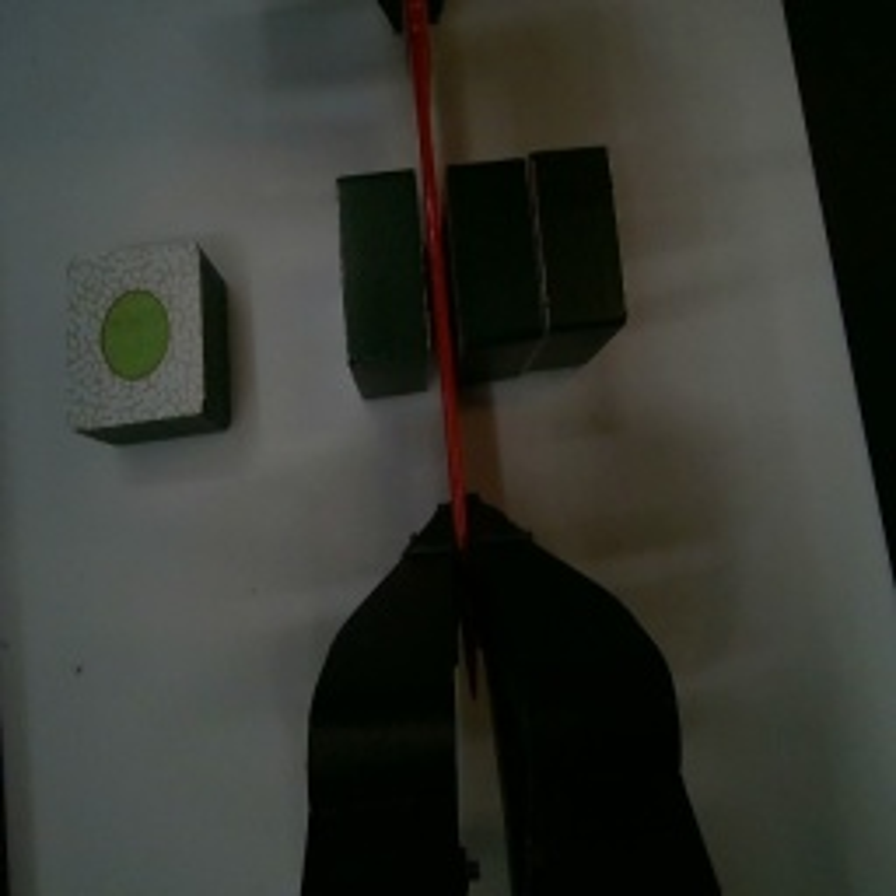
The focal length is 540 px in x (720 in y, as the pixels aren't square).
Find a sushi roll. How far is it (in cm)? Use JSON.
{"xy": [484, 267], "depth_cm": 12.3}
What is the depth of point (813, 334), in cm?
16.0
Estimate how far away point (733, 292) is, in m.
0.159
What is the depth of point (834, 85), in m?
0.161
